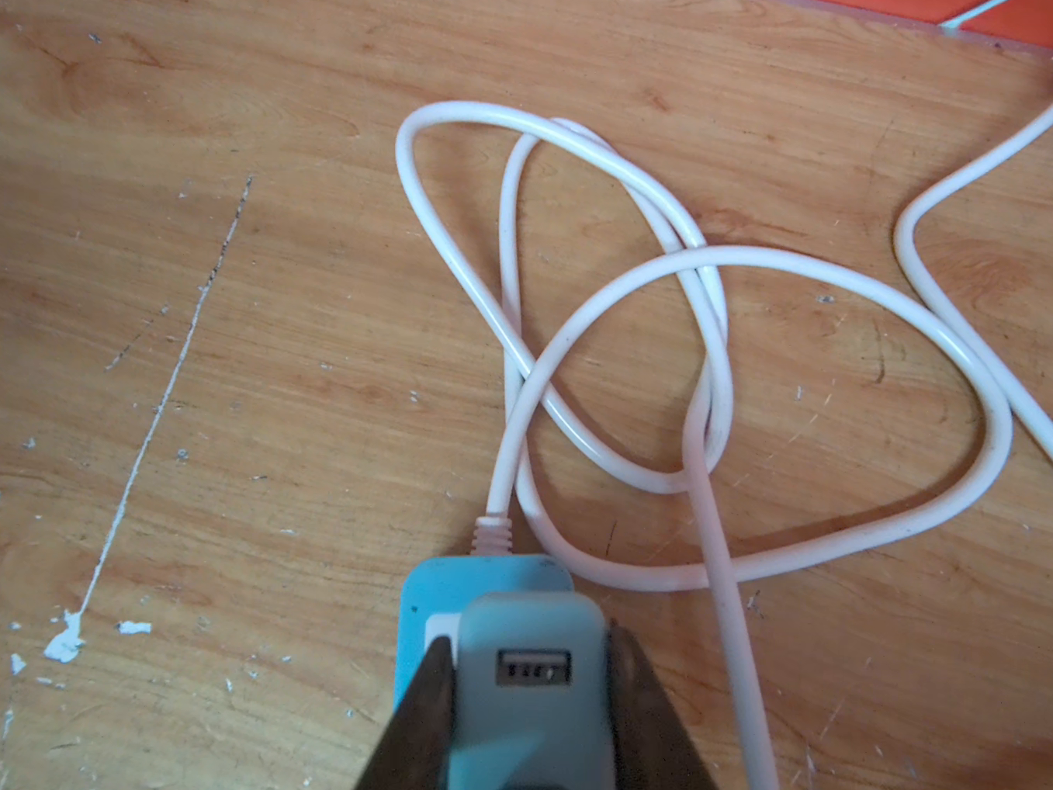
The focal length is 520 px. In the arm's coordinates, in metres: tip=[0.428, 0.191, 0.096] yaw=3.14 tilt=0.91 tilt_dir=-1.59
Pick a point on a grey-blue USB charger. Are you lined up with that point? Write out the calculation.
Grey-blue USB charger: at (531, 687)
Where the gripper would land if it went straight down: (537, 663)
Error right in the picture ≈ -0.001 m
Error up in the picture ≈ -0.003 m
Picture right, in the arm's axes = (cos(yaw), sin(yaw)) = (cos(3.14), sin(3.14)) = (-1.000, 0.002)
Picture up, in the arm's axes = (-sin(yaw), cos(yaw)) = (-0.002, -1.000)
Move = error right × picture right + error up × picture up = -0.001 × (-1.000, 0.002) + (-0.003) × (-0.002, -1.000) = (0.001, 0.003) m
New position = tip + move = (0.428, 0.191) + (0.001, 0.003) = (0.429, 0.194) m
Length of the move = √(0.001² + 0.003²) = 0.003 m
Lined up (within 0.02 m)? 0.003 < 0.02, so yes
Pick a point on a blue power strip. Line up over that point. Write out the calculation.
Blue power strip: at (434, 590)
Where the gripper would land if it went straight down: (537, 663)
Error right in the picture ≈ -0.027 m
Error up in the picture ≈ 0.015 m
Picture right, in the arm's axes = (cos(yaw), sin(yaw)) = (cos(3.14), sin(3.14)) = (-1.000, 0.002)
Picture up, in the arm's axes = (-sin(yaw), cos(yaw)) = (-0.002, -1.000)
Move = error right × picture right + error up × picture up = -0.027 × (-1.000, 0.002) + 0.015 × (-0.002, -1.000) = (0.027, -0.015) m
New position = tip + move = (0.428, 0.191) + (0.027, -0.015) = (0.455, 0.176) m
Length of the move = √(0.027² + (-0.015)²) = 0.031 m
Lined up already (within 0.02 m)? 0.031 ≥ 0.02, so no
